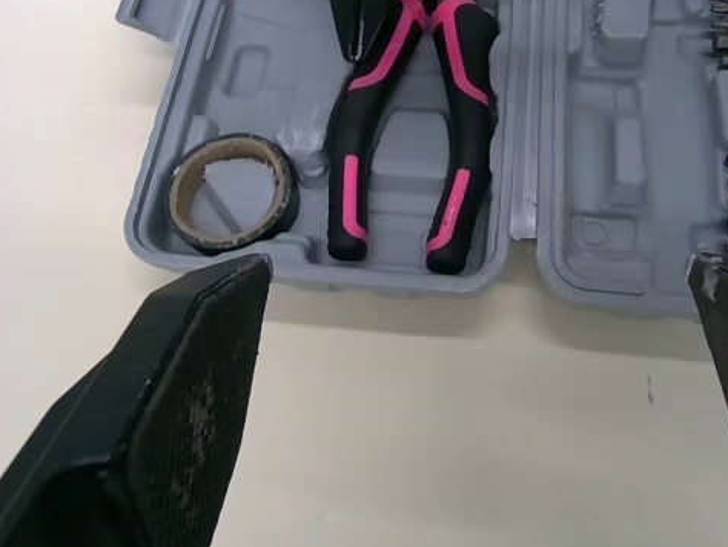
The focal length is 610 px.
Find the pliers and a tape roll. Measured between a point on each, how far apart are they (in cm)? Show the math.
Pliers: at (463, 29), depth ≈ 21.0 cm
Tape roll: at (228, 148), depth ≈ 20.1 cm
Difference in the image plane ≈ 8.9 cm
Depth difference = 21.0 - 20.1 = 0.9 cm
Straight-line distance = sqrt(difference in the image plane^2 + depth difference^2) = sqrt(8.9^2 + 0.9^2) = 8.9 cm
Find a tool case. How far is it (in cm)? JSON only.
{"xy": [622, 117], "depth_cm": 20.3}
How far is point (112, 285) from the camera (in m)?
0.200
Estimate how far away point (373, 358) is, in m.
0.187
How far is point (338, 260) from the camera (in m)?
0.195
